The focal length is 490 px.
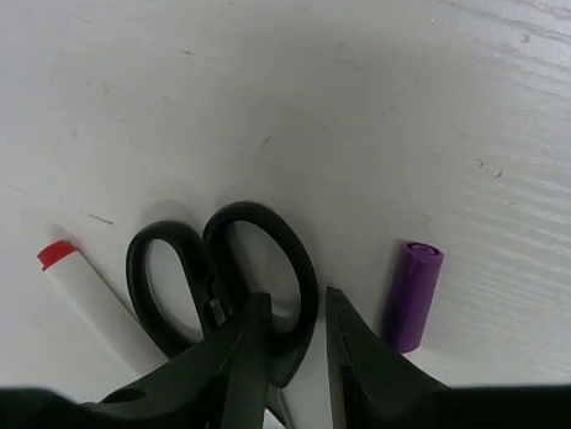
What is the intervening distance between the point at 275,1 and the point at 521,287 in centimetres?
10.3

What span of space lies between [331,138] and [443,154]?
0.03 meters

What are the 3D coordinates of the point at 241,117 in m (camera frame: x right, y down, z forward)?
(-0.013, -0.028, 0.145)

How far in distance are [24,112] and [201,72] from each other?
6.8 cm

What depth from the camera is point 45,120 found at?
0.17 metres

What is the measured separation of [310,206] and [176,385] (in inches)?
3.01

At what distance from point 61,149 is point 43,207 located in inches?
0.93

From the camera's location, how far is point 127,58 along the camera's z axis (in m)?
0.15

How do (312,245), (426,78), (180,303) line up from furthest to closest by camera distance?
1. (180,303)
2. (312,245)
3. (426,78)

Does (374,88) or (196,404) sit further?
(374,88)

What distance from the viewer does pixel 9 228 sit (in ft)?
0.61

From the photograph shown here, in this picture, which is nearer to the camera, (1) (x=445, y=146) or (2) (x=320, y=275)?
(1) (x=445, y=146)

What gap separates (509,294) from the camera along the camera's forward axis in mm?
131

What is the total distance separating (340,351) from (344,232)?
5.4 cm

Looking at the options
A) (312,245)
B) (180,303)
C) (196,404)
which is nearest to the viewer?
(196,404)

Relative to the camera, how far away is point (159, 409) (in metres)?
0.06

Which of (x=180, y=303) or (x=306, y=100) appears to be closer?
(x=306, y=100)

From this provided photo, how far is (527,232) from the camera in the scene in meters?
0.13

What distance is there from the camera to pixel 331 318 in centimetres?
12.8

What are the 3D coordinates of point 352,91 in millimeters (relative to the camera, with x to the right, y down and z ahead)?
(18, -33, 132)

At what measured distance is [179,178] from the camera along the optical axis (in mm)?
156

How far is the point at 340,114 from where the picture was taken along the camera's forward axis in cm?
13.5

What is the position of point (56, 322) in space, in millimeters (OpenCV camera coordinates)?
(-88, 42, 191)
